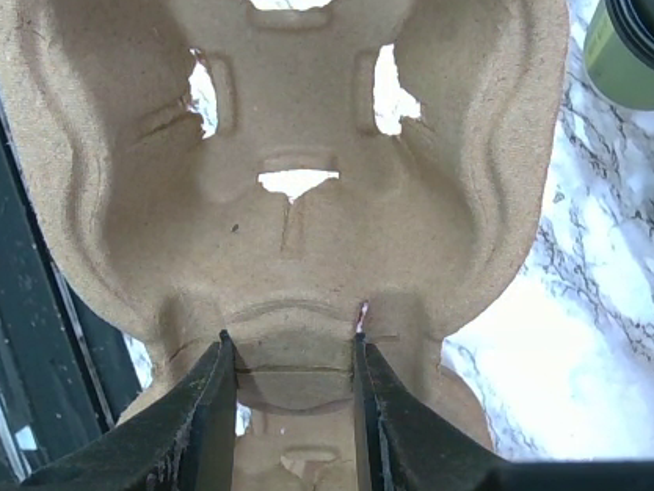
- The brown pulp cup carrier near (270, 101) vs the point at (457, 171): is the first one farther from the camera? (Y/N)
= Y.
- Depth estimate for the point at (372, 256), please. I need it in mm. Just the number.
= 149
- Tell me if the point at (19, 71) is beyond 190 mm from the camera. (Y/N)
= N.
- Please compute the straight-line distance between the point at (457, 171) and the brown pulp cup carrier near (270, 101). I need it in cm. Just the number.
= 5.4
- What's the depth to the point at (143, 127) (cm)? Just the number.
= 13.7
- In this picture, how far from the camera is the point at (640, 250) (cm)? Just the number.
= 34.0
